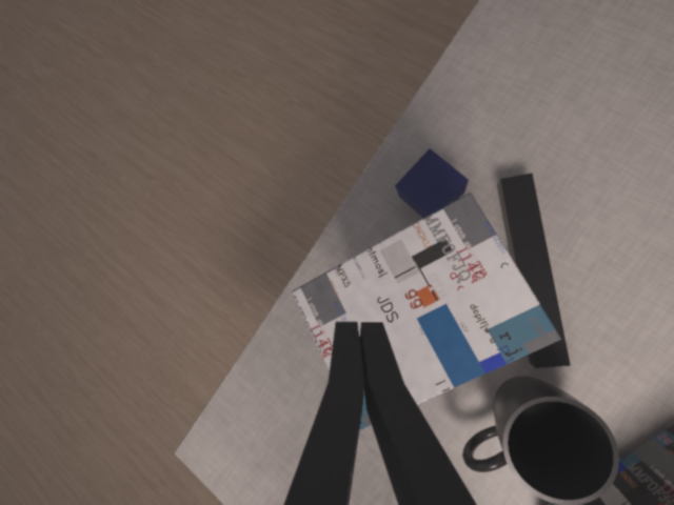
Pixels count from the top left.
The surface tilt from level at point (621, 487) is 76 degrees.
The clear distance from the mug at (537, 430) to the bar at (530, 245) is 1cm.
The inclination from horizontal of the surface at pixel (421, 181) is 0 degrees.
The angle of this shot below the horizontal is 74 degrees.
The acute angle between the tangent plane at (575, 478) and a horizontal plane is 88 degrees.
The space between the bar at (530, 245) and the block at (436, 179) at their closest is 3cm.
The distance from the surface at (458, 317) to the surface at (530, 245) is 22cm.
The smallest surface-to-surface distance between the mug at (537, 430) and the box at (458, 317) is 6cm.
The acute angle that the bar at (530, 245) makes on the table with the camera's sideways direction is 83 degrees.
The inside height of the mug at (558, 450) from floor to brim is 10cm.
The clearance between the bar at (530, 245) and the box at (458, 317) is 2cm.
